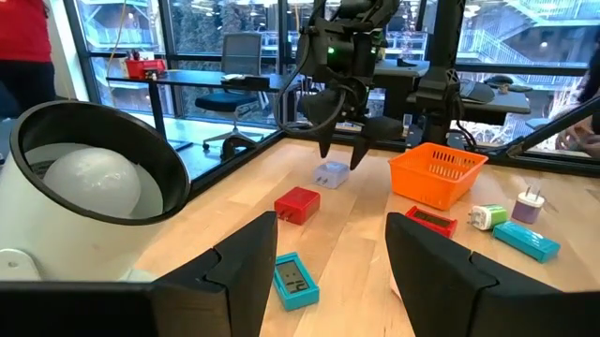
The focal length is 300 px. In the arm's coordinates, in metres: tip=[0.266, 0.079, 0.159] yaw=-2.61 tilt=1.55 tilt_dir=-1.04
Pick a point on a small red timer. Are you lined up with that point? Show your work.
Small red timer: pixel (424, 215)
Where the gripper would land if lowered vertically: below the picture
Gap right in the picture ~ 0.166 m
Gap up in the picture ~ 0.284 m
Picture right, in the arm's axes = (cos(yaw), sin(yaw)) = (cos(-2.61), sin(-2.61)) = (-0.862, -0.507)
Picture up, in the arm's axes = (-sin(yaw), cos(yaw)) = (0.507, -0.862)
Move = gap right * picture right + gap up * picture up = 0.166 * (-0.862, -0.507) + 0.284 * (0.507, -0.862) = (0.001, -0.329) m
New position = tip + move = (0.266, 0.079) + (0.001, -0.329) = (0.267, -0.250) m
Distance to move = sqrt(0.001**2 + (-0.329)**2) = 0.329 m
Lined up (within 0.02 m)? 0.329 >= 0.02, so no
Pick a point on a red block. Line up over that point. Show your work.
Red block: pixel (298, 204)
Where the gripper would land if lowered vertically: below the picture
Gap right in the picture ~ -0.012 m
Gap up in the picture ~ 0.277 m
Picture right, in the arm's axes = (cos(yaw), sin(yaw)) = (cos(-2.61), sin(-2.61)) = (-0.862, -0.507)
Picture up, in the arm's axes = (-sin(yaw), cos(yaw)) = (0.507, -0.862)
Move = gap right * picture right + gap up * picture up = -0.012 * (-0.862, -0.507) + 0.277 * (0.507, -0.862) = (0.151, -0.233) m
New position = tip + move = (0.266, 0.079) + (0.151, -0.233) = (0.417, -0.154) m
Distance to move = sqrt(0.151**2 + (-0.233)**2) = 0.278 m
Lined up before the move (within 0.02 m)? 0.278 >= 0.02, so no
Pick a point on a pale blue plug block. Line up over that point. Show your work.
Pale blue plug block: pixel (332, 172)
Where the gripper would land if lowered vertically: below the picture
Gap right in the picture ~ 0.045 m
Gap up in the picture ~ 0.411 m
Picture right, in the arm's axes = (cos(yaw), sin(yaw)) = (cos(-2.61), sin(-2.61)) = (-0.862, -0.507)
Picture up, in the arm's axes = (-sin(yaw), cos(yaw)) = (0.507, -0.862)
Move = gap right * picture right + gap up * picture up = 0.045 * (-0.862, -0.507) + 0.411 * (0.507, -0.862) = (0.170, -0.377) m
New position = tip + move = (0.266, 0.079) + (0.170, -0.377) = (0.436, -0.298) m
Distance to move = sqrt(0.170**2 + (-0.377)**2) = 0.414 m
Lined up before the move (within 0.02 m)? 0.414 >= 0.02, so no
